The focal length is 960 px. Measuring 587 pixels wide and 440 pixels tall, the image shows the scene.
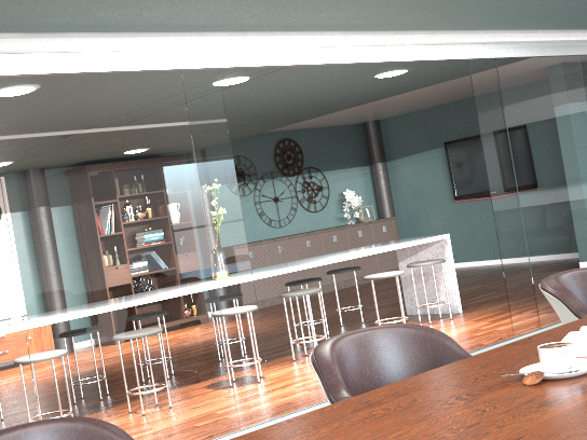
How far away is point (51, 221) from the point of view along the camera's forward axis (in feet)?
13.4

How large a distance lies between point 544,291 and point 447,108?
10.2 m

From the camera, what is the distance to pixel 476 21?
18.7 ft

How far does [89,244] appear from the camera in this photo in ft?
13.8

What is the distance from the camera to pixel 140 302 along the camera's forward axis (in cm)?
435

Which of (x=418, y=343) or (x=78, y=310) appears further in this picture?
(x=78, y=310)

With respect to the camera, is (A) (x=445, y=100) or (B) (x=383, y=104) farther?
(A) (x=445, y=100)

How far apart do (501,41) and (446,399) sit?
4.83 m

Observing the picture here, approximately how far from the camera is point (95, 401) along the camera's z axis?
4.15m

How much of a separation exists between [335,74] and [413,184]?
6860mm

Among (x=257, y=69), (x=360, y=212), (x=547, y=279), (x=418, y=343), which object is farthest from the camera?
(x=360, y=212)

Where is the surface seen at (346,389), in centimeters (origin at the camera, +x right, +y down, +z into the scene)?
(13, 40, 228)

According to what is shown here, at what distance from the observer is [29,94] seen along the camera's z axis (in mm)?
4089

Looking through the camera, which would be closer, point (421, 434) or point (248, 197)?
point (421, 434)

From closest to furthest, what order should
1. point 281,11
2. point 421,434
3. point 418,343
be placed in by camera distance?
point 421,434 → point 418,343 → point 281,11

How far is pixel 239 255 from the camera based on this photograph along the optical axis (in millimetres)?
4778

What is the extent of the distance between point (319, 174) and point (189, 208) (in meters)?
8.78

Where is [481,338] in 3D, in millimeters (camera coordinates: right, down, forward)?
(1335, 842, 6928)

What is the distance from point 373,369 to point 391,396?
598 mm

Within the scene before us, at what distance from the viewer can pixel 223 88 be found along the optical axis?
6.66 m

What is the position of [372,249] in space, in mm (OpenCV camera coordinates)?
(641, 242, 7853)

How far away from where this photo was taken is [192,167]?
15.2 feet

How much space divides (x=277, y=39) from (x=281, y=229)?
784 cm
